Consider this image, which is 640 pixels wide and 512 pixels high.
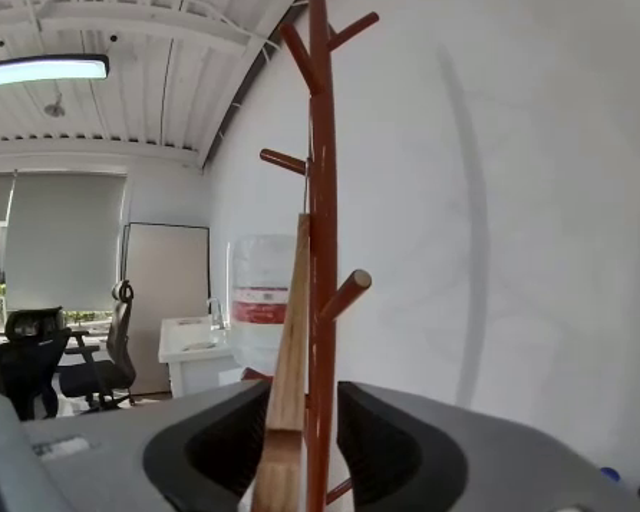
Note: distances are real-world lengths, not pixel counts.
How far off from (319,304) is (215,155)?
2.99 meters

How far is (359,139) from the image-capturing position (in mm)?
582

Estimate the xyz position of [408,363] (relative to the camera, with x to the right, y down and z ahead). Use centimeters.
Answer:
(19.7, 23.3, 42.7)

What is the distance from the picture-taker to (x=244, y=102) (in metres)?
1.68

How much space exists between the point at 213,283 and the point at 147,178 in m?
1.84

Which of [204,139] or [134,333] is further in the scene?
[204,139]

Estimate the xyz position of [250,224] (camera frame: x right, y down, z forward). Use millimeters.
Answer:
(-419, -195, 1262)

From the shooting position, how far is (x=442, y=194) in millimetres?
399

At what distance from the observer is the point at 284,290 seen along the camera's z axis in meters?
0.57

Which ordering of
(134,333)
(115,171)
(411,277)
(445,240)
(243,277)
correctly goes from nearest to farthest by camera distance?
(445,240) → (411,277) → (243,277) → (134,333) → (115,171)

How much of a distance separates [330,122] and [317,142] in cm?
3.3

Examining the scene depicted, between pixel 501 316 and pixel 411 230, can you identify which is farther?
pixel 411 230

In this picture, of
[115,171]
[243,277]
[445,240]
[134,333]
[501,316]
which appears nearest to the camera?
[501,316]

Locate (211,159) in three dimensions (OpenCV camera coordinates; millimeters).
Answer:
(-1518, -1398, 2742)

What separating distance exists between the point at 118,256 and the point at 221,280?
1.72 meters

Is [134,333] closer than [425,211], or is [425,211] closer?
[425,211]

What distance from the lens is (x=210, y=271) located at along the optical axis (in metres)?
2.33

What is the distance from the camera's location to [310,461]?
21.4 centimetres

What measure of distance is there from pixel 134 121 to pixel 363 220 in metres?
3.05

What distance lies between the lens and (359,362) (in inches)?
21.09

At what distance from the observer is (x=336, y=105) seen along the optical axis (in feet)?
2.19

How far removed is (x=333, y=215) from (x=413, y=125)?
389 mm

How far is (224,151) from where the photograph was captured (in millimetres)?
2091
